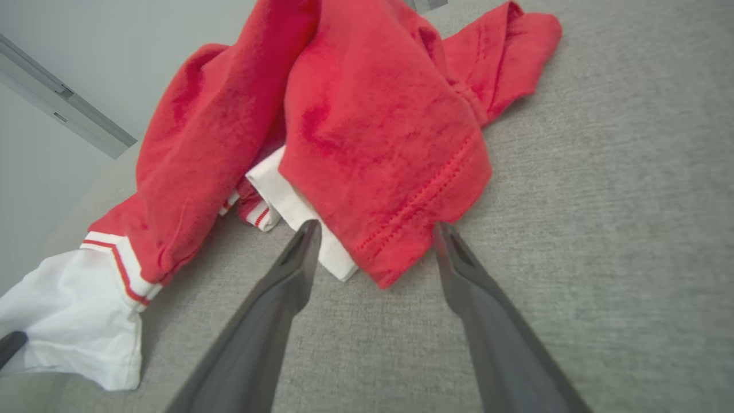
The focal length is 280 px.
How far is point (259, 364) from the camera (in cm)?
6.0
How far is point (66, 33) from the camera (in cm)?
65.9
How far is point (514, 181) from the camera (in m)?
0.114
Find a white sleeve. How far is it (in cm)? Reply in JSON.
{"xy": [65, 306], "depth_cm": 15.4}
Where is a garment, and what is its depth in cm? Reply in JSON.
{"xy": [340, 72], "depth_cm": 11.7}
